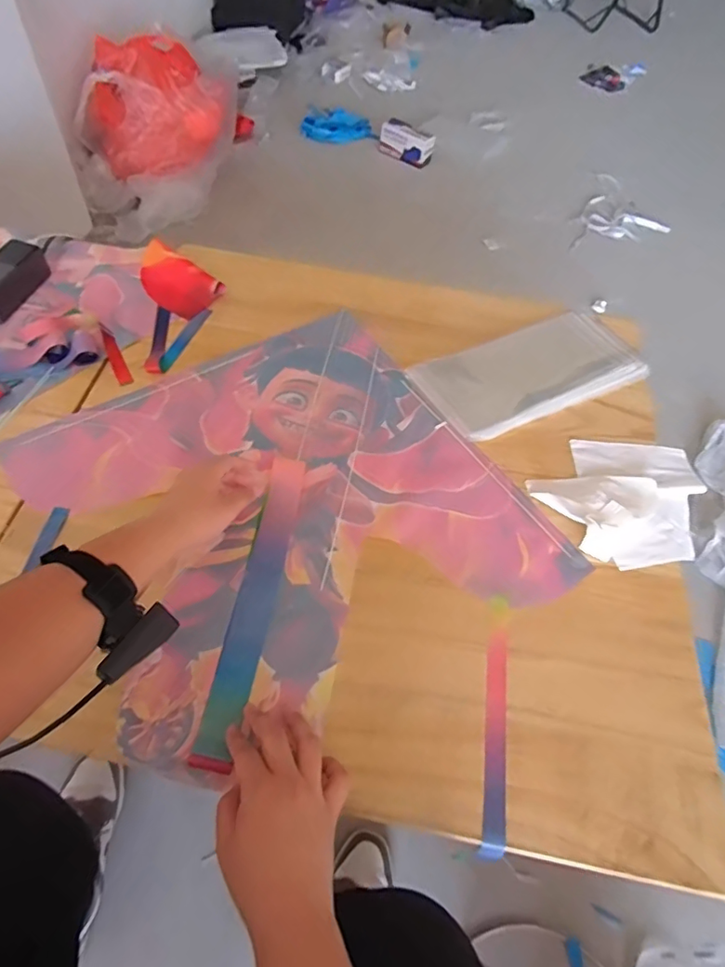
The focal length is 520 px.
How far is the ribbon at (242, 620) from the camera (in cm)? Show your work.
Opposite edges: (296, 460), (206, 771)
Real size: about 35.1 cm
Apparent size = sqrt((296 - 206)^2 + (771 - 460)^2) = 324 px
Distance from the camera = focal length * real size / apparent size = 520 * 35.1 / 324 = 56.3 cm
